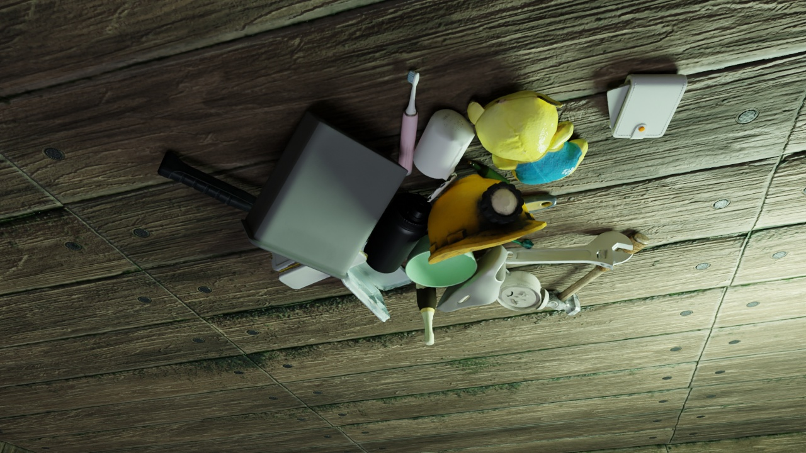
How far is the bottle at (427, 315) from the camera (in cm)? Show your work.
Edges: (425, 287), (430, 345)
True size ≈ 13.3 cm
Size in pixels = √((430 − 425)² + (345 − 287)²) = 58 px
Focal length ≈ 580 px
Distance from the camera = focal length × true size / size in pixels = 580 × 13.3 / 58 = 133.0 cm
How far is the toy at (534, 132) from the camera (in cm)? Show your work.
Edges: (479, 140), (585, 140)
True size ≈ 17.5 cm
Size in pixels = 585 − 479 = 106 px
Distance from the camera = focal length × true size / size in pixels = 580 × 17.5 / 106 = 95.8 cm
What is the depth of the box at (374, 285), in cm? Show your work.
Edges: (341, 280), (389, 312)
True size ≈ 12.9 cm
Size in pixels = √((389 − 341)² + (312 − 280)²) = 58 px
Distance from the camera = focal length × true size / size in pixels = 580 × 12.9 / 58 = 129.0 cm
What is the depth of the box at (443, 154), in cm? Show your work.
Edges: (470, 123), (429, 200)
True size ≈ 14.9 cm
Size in pixels = √((470 − 429)² + (200 − 123)²) = 87 px
Distance from the camera = focal length × true size / size in pixels = 580 × 14.9 / 87 = 99.3 cm
